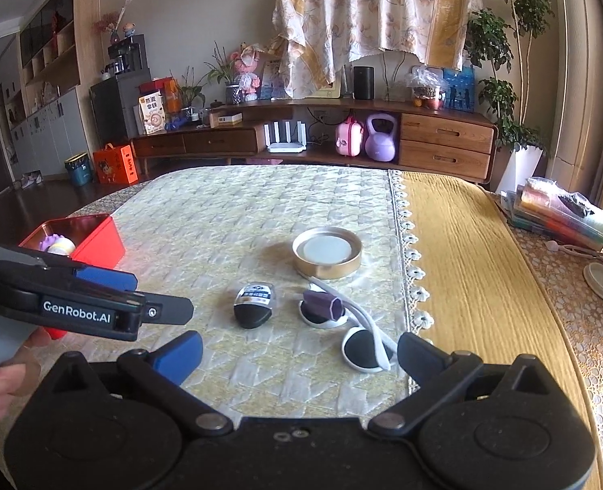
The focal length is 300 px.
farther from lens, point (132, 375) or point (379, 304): point (379, 304)
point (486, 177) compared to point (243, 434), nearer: point (243, 434)
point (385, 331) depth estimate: 252 millimeters
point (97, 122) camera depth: 2072 millimeters
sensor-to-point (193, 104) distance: 2066 millimeters
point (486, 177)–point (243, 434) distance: 1693 millimeters
